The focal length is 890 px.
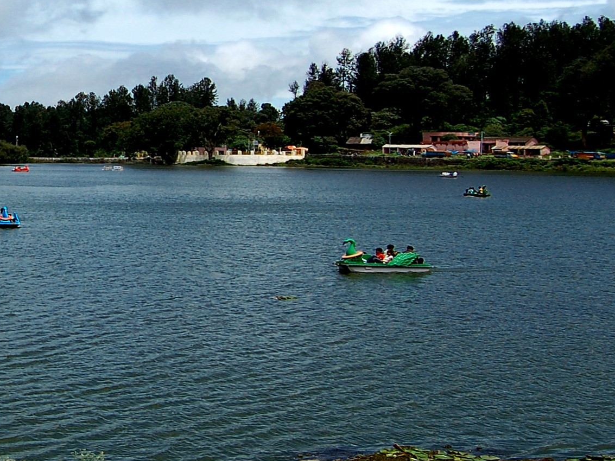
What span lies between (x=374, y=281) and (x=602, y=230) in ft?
104

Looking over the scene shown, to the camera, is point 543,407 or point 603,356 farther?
point 603,356

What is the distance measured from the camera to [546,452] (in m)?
19.4

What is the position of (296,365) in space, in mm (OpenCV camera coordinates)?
(-377, 3764, 25514)

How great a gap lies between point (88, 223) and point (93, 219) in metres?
4.06

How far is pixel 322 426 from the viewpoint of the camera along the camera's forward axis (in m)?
20.4

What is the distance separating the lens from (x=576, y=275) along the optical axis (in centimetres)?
4430

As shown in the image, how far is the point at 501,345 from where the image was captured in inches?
1140

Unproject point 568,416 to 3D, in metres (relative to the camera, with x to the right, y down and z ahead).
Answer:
(5.91, 4.22, 21.90)

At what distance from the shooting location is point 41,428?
1909 cm

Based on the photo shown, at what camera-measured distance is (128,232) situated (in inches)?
2421

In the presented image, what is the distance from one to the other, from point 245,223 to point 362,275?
2926 cm

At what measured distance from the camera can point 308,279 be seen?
41290 millimetres

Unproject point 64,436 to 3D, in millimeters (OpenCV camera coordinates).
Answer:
(-5128, 4343, 18697)

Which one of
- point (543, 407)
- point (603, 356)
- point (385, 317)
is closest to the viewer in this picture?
point (543, 407)

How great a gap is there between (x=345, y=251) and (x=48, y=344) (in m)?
25.6

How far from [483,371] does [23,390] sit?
40.7 feet

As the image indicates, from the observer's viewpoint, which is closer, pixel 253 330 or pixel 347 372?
pixel 347 372

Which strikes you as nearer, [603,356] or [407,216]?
[603,356]

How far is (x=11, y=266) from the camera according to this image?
42692mm

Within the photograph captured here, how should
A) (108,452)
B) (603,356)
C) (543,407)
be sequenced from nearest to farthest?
(108,452), (543,407), (603,356)

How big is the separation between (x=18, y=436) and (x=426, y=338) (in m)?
14.9

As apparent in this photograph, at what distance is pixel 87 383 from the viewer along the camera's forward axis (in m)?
22.7
